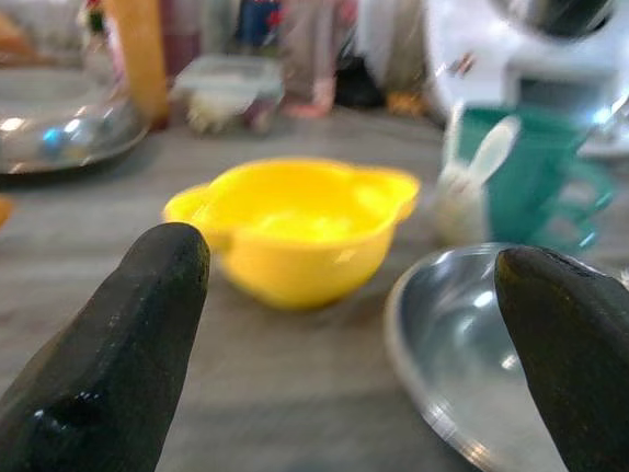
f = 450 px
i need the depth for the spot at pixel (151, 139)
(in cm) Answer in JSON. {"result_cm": 48.1}
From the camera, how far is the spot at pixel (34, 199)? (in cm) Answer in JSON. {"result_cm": 34.8}
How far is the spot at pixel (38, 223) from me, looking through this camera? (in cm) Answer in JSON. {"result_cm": 31.7}
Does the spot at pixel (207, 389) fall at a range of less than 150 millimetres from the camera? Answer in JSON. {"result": false}
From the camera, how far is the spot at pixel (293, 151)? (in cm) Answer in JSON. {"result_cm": 47.9}
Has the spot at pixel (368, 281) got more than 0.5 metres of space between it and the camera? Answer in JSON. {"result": false}
